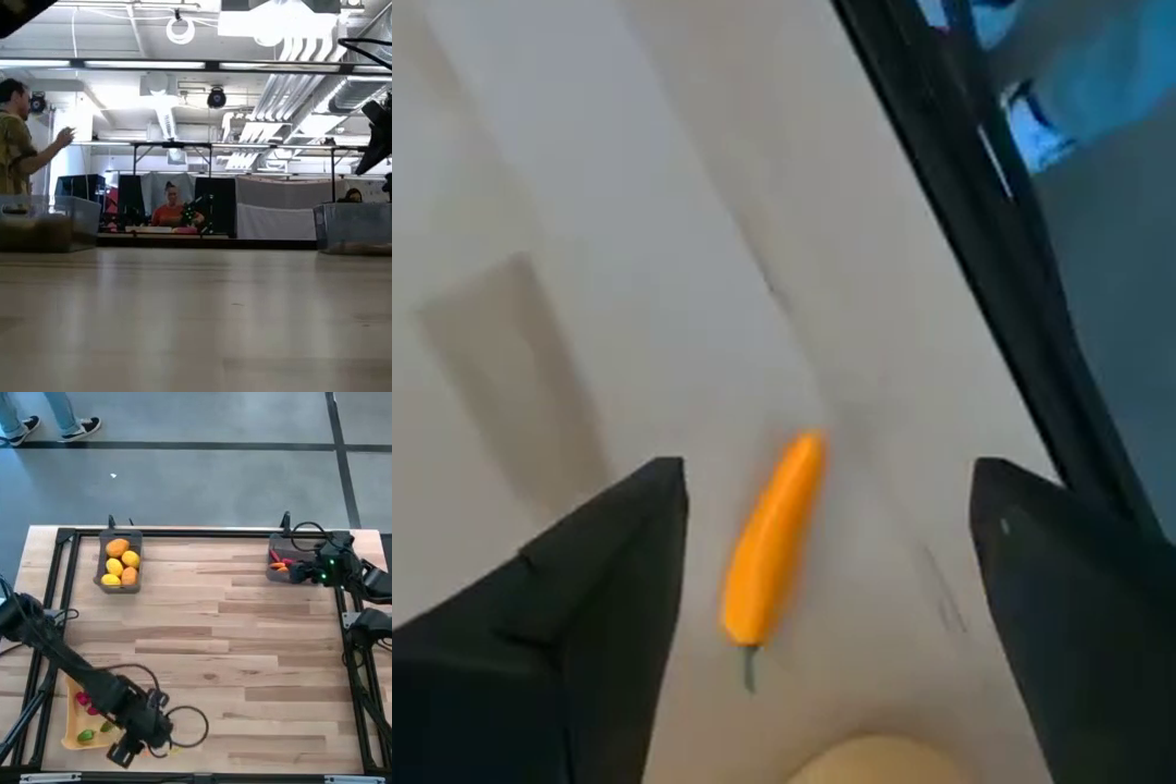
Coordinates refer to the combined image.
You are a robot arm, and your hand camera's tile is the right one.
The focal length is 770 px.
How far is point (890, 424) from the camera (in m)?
0.217
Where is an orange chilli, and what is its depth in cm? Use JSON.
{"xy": [772, 539], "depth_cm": 20.5}
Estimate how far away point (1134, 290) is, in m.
1.134
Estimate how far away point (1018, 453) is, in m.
0.226
